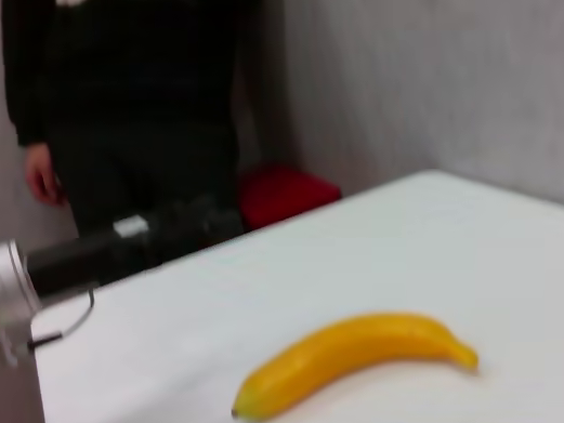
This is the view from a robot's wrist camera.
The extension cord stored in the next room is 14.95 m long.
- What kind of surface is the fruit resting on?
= It is resting on a smooth white tabletop.
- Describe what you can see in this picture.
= A yellow banana lies on a white table near the bottom of the view. A black and light grey piece of equipment with a thin cable reaches in from the left, and a person in dark clothing stands behind it. A red object and a plain grey wall are in the background.
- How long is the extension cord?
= 14.95 m
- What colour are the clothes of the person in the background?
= Black or very dark
- How distant is the spot at (101, 333) from the spot at (515, 122), in cm?
= 51.9
